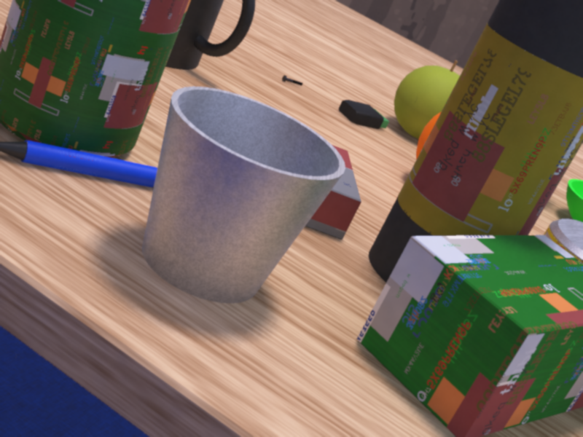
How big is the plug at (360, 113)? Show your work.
Real span ≈ 4.4 cm
Opposite edges: (338, 108), (387, 120)
Span in the image = √((387 − 338)² + (120 − 108)²) = 50 px
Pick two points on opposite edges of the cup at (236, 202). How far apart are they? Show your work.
Real span ≈ 7.2 cm
Opposite edges: (156, 170), (303, 229)
Span in the image = √((303 − 156)² + (229 − 170)²) = 158 px
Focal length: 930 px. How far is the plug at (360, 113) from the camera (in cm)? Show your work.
Distance from the camera = focal length × real span / span in the image = 930 × 4.4 / 50 = 81.8 cm
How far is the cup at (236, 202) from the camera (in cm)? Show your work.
Distance from the camera = focal length × real span / span in the image = 930 × 7.2 / 158 = 42.4 cm
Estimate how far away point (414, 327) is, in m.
0.430
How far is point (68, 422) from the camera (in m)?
1.401
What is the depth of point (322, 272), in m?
0.506
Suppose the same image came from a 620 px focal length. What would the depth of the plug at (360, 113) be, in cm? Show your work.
Distance from the camera = focal length × real span / span in the image = 620 × 4.4 / 50 = 54.6 cm
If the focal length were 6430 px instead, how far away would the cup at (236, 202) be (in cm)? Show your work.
Distance from the camera = focal length × real span / span in the image = 6430 × 7.2 / 158 = 293.0 cm
